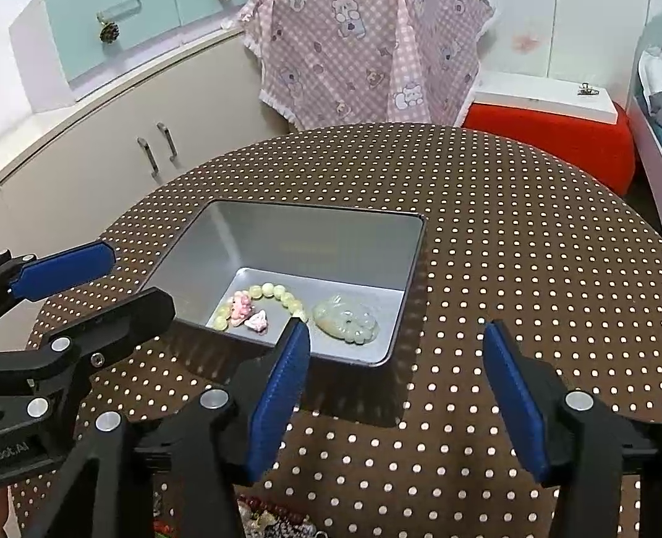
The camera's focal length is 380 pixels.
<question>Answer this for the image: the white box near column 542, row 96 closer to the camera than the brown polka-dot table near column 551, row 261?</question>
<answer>No</answer>
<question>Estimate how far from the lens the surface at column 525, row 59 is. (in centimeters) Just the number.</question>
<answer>124.7</answer>
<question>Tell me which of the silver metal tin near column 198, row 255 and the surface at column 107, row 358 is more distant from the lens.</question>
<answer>silver metal tin near column 198, row 255</answer>
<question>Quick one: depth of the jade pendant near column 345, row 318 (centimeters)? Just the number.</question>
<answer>23.1</answer>
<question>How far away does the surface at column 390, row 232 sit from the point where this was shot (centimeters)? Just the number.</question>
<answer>20.9</answer>
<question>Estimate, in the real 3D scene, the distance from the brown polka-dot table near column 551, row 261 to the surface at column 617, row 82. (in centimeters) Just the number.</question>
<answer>150.6</answer>
